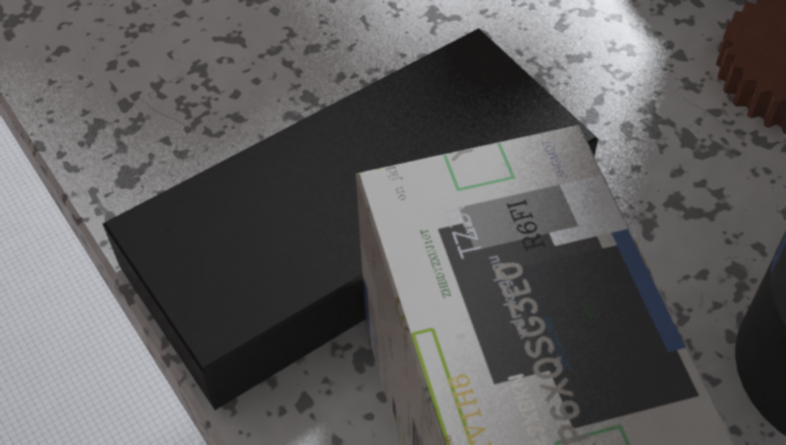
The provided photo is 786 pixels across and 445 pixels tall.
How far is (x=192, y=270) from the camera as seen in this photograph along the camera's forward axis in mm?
312

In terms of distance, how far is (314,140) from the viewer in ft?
1.119

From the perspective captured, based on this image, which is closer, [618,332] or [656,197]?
[618,332]

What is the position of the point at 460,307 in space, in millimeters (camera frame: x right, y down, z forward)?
(15, 19, 242)

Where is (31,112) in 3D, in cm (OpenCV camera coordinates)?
(-12.9, -3.9, 38.3)

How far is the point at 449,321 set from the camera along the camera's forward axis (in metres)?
0.240

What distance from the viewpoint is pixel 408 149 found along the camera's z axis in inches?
13.31

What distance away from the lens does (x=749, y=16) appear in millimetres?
388

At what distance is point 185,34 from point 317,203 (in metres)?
0.117

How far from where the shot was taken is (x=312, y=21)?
409 millimetres

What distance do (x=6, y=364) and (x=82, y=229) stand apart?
3.442 feet

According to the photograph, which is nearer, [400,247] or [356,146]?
[400,247]

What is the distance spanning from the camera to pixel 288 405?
314 mm

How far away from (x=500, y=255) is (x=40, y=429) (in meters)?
1.135

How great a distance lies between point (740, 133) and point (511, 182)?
0.145 meters

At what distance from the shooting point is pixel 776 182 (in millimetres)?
360
